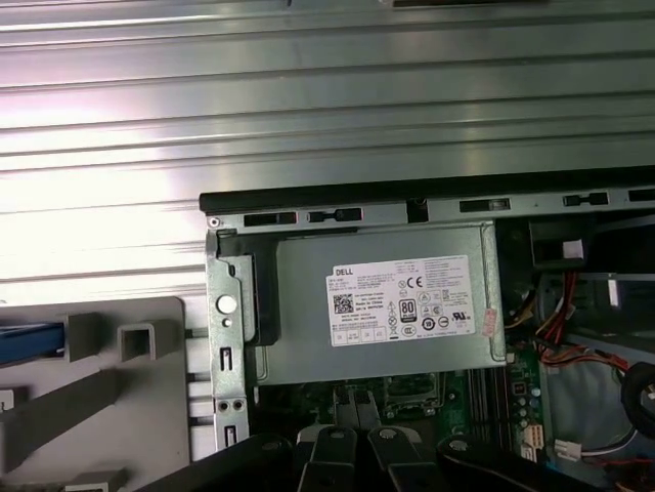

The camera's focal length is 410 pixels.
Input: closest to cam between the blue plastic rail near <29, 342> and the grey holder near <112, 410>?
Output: blue plastic rail
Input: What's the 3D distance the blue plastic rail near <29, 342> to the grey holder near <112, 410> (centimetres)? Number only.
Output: 10.4
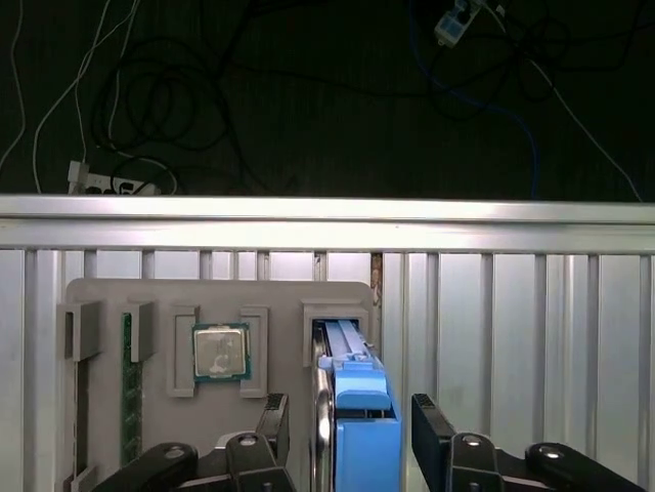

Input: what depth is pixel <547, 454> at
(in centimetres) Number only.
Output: 10.0
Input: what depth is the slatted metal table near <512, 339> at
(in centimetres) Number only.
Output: 28.8
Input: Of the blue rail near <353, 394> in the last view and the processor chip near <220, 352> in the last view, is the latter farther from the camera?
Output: yes
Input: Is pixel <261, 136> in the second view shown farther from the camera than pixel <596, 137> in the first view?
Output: yes
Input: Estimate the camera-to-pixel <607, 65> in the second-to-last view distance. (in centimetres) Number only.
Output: 38.7
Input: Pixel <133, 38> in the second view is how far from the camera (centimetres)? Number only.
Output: 108.2
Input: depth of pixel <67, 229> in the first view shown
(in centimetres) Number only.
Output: 37.0
